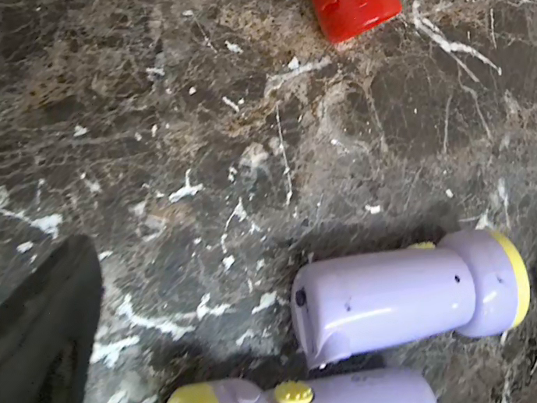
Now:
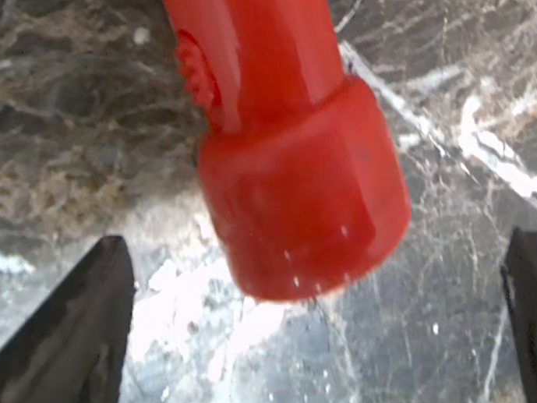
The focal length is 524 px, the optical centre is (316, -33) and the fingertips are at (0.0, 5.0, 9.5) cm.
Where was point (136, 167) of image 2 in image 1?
[278, 12]
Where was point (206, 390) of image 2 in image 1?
[317, 120]
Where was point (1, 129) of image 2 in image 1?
out of view
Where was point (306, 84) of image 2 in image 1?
out of view
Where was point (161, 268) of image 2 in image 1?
[292, 60]
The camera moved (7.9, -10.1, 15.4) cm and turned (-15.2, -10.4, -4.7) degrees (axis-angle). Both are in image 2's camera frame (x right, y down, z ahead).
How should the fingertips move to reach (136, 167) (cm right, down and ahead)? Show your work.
Match in image 1: (278, 12)
Lens distortion: small
Without the rotation = (278, 12) rotated by (15.2, 10.4, 4.7) degrees = (376, -128)
Disparity in y = -128 - 167 = -295 px
Pixels from centre = -128 - (-33) = -95 px
Depth = (focal length * move down - pixels from centre * move ahead) / disparity = (524 * (-10.1) - (-95) * 15.4) / (-295) = (-5292.4 - (-1463)) / (-295) = -3829.4 / (-295) = 13.0 cm
Right of the camera ≈ -4.5 cm
Down from the camera ≈ 4.6 cm
Offset = (right, down, depth) - fingertips = (-4.5, 4.6, 13.0) - (0.0, 5.0, 9.5) = (-4.5, -0.4, 3.5) cm
Between the fingers? no
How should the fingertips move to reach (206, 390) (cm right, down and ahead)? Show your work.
Match in image 1: (317, 120)
Lens distortion: small
Without the rotation = (317, 120) rotated by (15.2, 10.4, 4.7) degrees = (405, -19)
Disparity in y = -19 - 390 = -409 px
Pixels from centre = -19 - (-33) = 14 px
Depth = (focal length * move down - pixels from centre * move ahead) / disparity = (524 * (-10.1) - 14 * 15.4) / (-409) = (-5292.4 - 215.6) / (-409) = -5508 / (-409) = 13.5 cm
Right of the camera ≈ -2.9 cm
Down from the camera ≈ 10.2 cm
Offset = (right, down, depth) - fingertips = (-2.9, 10.2, 13.5) - (0.0, 5.0, 9.5) = (-2.9, 5.2, 4.0) cm
Between the fingers? no
